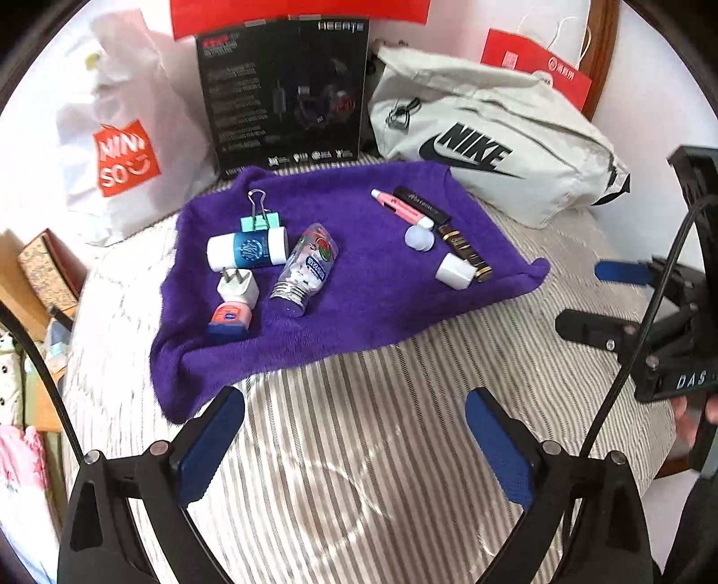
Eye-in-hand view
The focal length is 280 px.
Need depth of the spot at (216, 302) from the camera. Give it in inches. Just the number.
9.3

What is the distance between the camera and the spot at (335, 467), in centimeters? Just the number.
17.6

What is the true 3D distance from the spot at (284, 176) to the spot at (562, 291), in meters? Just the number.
0.370

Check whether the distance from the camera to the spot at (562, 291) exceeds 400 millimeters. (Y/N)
N

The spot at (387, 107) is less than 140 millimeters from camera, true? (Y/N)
N

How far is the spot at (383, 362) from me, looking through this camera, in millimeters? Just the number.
221

